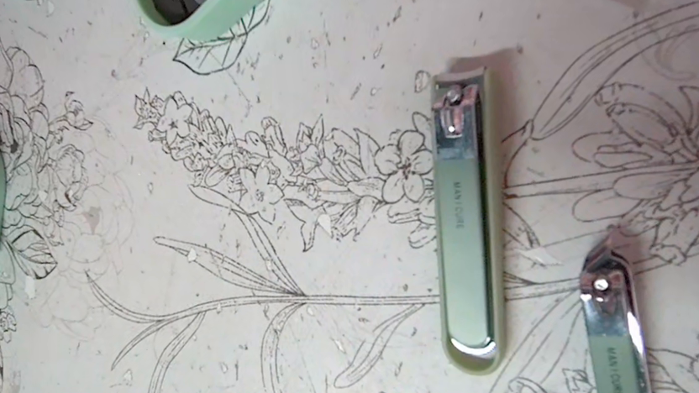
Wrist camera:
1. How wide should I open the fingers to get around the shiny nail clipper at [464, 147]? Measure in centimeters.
1.8
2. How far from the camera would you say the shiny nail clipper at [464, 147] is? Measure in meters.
0.164
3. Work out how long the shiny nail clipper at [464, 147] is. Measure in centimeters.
8.6
